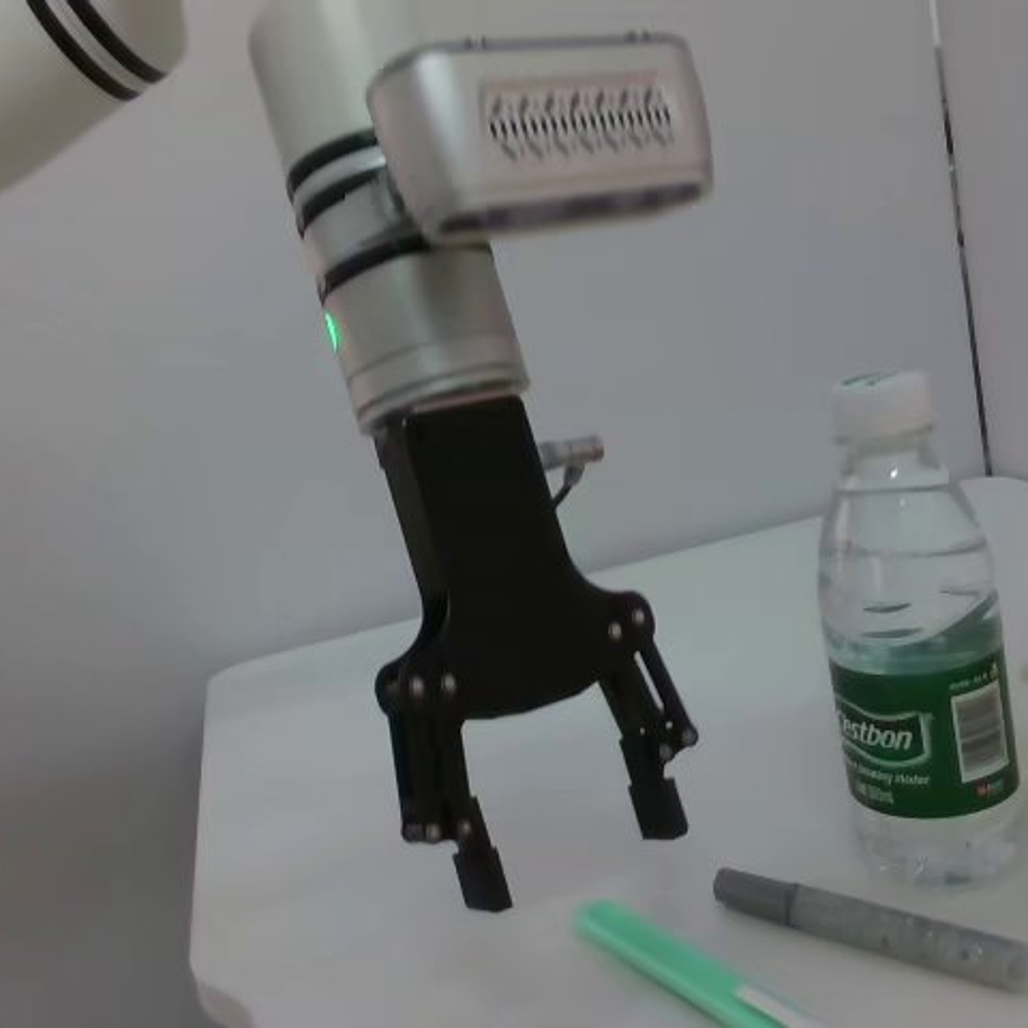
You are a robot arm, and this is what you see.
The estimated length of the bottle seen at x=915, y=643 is 17.9 centimetres.
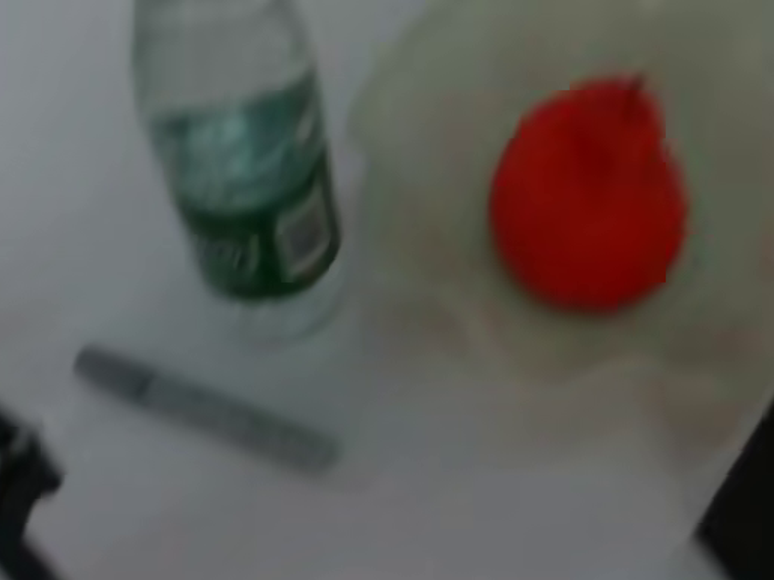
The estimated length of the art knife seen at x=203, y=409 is 11.3 centimetres.
